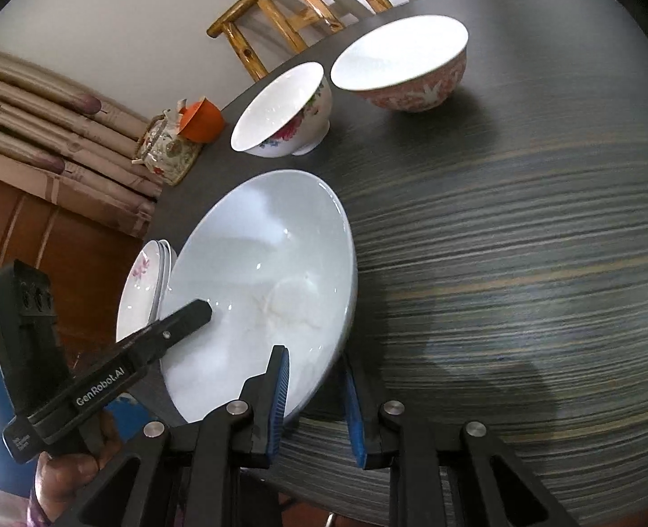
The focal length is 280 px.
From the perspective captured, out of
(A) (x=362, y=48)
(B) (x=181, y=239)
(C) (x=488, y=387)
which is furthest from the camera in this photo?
(B) (x=181, y=239)

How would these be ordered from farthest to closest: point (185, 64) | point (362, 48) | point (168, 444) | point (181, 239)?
point (185, 64)
point (181, 239)
point (362, 48)
point (168, 444)

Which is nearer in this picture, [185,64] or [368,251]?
[368,251]

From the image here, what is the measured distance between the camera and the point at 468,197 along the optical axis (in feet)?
0.46

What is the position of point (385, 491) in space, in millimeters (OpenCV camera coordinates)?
(34, 117, 105)

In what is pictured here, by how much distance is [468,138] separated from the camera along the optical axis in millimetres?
153

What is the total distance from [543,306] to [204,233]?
21.5 centimetres

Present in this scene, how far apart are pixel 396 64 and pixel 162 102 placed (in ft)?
2.87

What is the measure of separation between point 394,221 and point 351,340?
76mm

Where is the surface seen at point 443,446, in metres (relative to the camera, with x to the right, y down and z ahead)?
(0.034, 0.050, 0.060)

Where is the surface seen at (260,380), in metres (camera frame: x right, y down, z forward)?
(-0.023, 0.042, 0.092)

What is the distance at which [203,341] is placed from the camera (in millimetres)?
173

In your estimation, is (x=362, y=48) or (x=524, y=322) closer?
(x=524, y=322)

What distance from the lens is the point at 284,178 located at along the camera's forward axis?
5.95 inches

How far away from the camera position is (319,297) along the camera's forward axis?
16.2 centimetres

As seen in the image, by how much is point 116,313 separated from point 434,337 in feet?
3.65

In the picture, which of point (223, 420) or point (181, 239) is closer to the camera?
point (223, 420)

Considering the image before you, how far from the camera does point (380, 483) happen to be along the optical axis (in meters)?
0.11

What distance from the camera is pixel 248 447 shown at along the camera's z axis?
0.06m

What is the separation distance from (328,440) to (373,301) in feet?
0.28

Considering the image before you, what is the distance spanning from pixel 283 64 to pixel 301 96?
0.27 metres

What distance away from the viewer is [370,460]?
0.197 feet

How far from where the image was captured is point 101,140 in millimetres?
656
